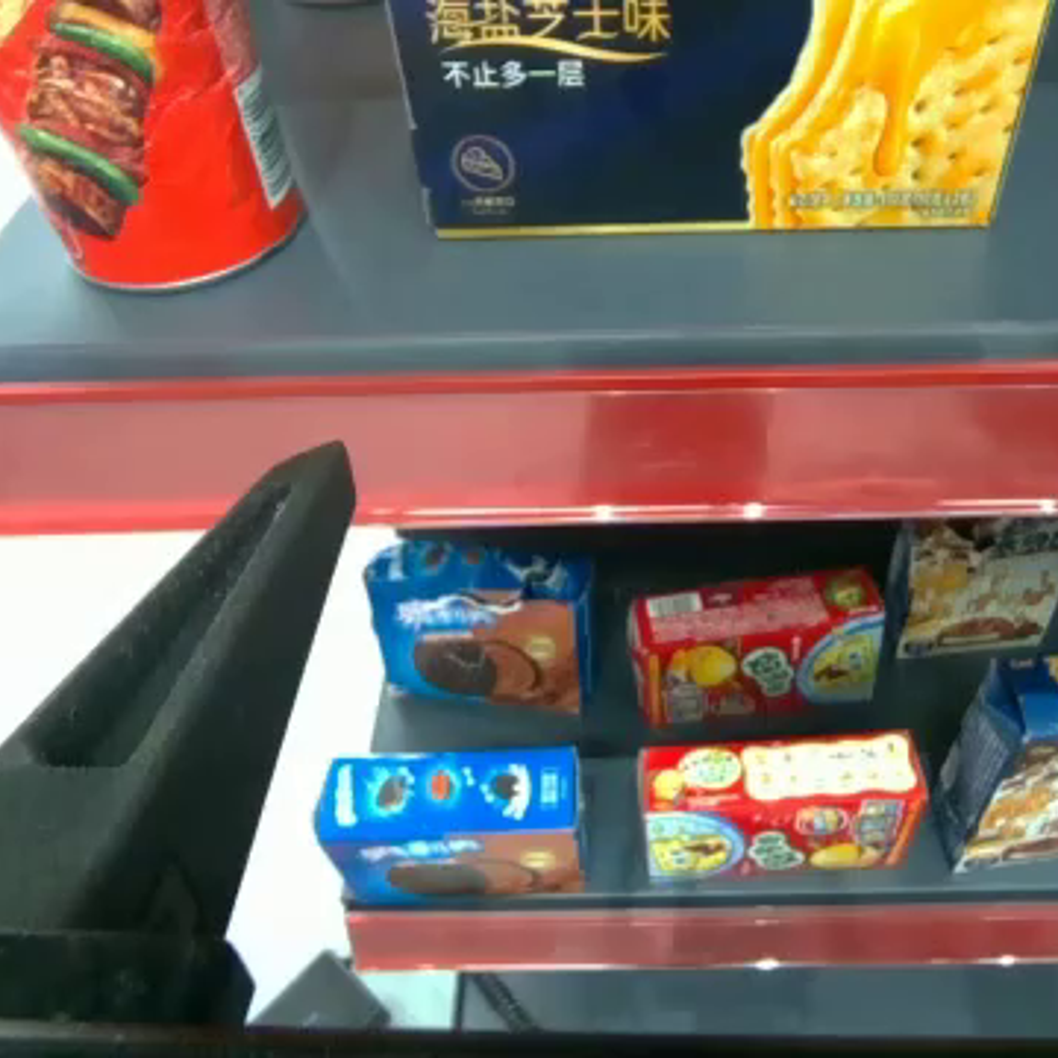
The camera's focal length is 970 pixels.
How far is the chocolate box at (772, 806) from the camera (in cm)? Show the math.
Real size ~ 13.9 cm
Opposite edges: (645, 815), (924, 797)
Size in pixels = sqrt((924 - 645)**2 + (815 - 797)**2) = 280 px
Distance = focal length * real size / size in pixels = 970 * 13.9 / 280 = 48.2 cm
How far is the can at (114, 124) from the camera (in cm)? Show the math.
Real size ~ 5.8 cm
Opposite edges: (17, 154), (262, 80)
Size in pixels = sqrt((262 - 17)**2 + (154 - 80)**2) = 256 px
Distance = focal length * real size / size in pixels = 970 * 5.8 / 256 = 22.0 cm
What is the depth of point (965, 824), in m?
0.507
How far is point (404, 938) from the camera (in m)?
0.533
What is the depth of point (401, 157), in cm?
28.8
